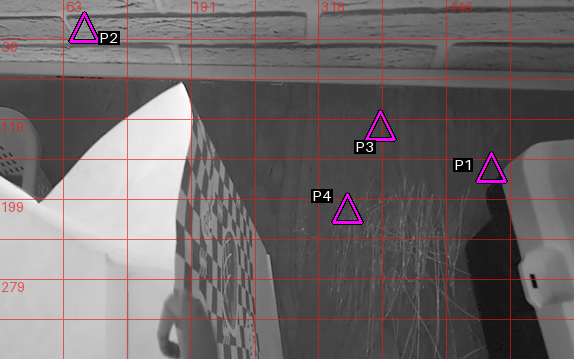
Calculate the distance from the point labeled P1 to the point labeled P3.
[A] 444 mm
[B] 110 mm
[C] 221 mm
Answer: [B] 110 mm
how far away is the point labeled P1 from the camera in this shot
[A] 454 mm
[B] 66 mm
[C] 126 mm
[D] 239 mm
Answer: [A] 454 mm
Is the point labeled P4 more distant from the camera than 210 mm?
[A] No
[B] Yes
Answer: [B] Yes
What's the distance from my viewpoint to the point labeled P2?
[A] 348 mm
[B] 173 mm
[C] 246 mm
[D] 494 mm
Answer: [D] 494 mm
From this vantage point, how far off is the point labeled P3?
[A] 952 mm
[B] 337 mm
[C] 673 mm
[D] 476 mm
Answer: [D] 476 mm
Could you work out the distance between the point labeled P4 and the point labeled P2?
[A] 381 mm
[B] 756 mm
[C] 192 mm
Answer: [A] 381 mm
